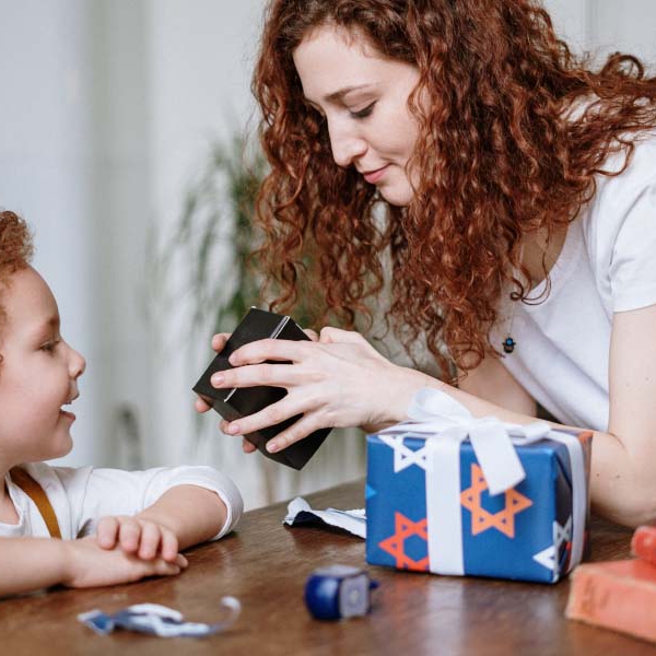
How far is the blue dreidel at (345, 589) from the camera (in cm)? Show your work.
Endpoints: (303, 586), (377, 586)
True size ≈ 6.6 cm
Size in the image = 377 - 303 = 74 px
Focal length ≈ 1100 px
Depth = focal length · true size / size in the image = 1100 · 6.6 / 74 = 98.1 cm
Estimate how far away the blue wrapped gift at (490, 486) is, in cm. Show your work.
Endpoints: (364, 487), (588, 486)
True size ≈ 22.6 cm
Size in the image = √((588 - 364)² + (487 - 486)²) = 224 px
Depth = focal length · true size / size in the image = 1100 · 22.6 / 224 = 111.0 cm
